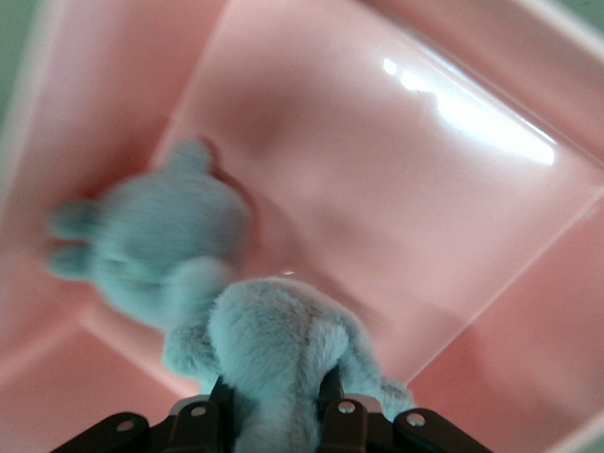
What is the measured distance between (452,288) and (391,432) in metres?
0.140

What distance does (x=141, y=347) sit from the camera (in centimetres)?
30.7

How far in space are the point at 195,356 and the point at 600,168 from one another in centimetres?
20.5

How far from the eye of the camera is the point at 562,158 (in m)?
0.198

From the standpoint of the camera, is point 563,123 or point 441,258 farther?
point 441,258

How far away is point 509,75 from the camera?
0.172m

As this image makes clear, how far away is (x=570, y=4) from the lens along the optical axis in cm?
17.8

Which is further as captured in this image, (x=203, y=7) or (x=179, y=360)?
(x=203, y=7)

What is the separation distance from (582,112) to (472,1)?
6.8 centimetres

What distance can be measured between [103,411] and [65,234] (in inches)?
5.62

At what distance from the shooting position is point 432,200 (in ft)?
0.723

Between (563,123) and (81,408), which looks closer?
(563,123)

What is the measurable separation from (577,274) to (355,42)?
157 mm

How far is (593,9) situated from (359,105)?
0.111 m

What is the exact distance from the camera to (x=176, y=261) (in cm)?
19.5

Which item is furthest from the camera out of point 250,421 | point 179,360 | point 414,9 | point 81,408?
point 81,408

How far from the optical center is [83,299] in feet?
0.984

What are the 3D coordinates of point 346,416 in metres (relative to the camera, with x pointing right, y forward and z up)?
(0.012, 0.111, -0.053)

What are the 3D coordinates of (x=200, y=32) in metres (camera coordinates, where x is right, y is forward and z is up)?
(-0.054, 0.215, 0.104)

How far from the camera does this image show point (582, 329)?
0.164 meters

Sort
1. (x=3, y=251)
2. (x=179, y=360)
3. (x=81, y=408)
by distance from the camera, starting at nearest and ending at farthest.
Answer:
1. (x=179, y=360)
2. (x=3, y=251)
3. (x=81, y=408)

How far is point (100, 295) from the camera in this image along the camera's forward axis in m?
0.301

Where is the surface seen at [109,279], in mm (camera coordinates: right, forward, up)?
(-98, 203, -27)
